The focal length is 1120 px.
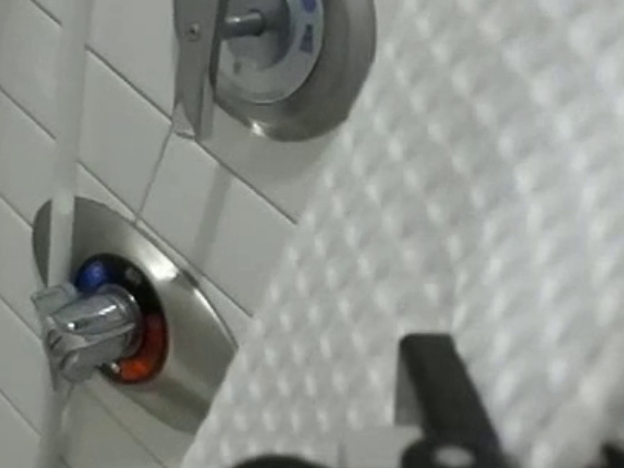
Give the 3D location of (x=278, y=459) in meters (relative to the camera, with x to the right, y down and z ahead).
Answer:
(-0.004, 0.025, 0.121)

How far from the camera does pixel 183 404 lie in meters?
0.780

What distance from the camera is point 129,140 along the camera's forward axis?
76.0 cm

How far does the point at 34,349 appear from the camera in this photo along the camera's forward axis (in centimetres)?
87.9

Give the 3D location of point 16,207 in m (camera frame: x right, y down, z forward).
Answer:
(-0.226, -0.020, 0.848)

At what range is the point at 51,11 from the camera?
774 mm

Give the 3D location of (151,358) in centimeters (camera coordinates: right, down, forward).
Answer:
(-11.2, 8.6, 77.0)

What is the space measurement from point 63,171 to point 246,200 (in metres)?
0.153

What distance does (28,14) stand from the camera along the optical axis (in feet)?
2.588

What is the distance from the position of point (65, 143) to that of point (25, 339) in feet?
0.610

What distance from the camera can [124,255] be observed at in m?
0.768

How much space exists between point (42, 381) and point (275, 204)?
300 mm

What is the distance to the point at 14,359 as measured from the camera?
2.950ft

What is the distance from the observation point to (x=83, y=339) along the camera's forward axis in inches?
29.25

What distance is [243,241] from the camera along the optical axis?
718 mm
